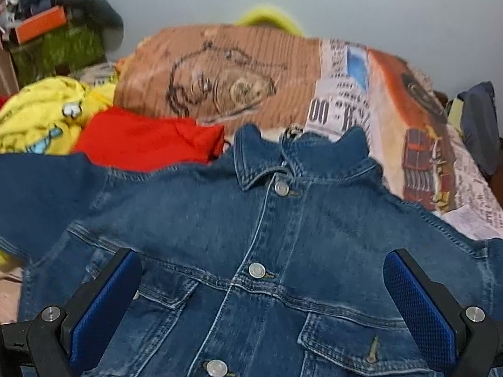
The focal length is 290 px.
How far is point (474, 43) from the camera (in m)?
1.059
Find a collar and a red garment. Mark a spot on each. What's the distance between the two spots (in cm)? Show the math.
Collar: pixel (311, 157), depth ≈ 35.7 cm
Red garment: pixel (119, 138), depth ≈ 43.9 cm
Difference across the image ≈ 30.0 cm
Depth difference = 43.9 - 35.7 = 8.2 cm
Distance = √(difference across the image² + depth difference²) = √(30.0² + 8.2²) = 31.1 cm
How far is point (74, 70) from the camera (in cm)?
126.9
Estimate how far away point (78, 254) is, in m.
0.276
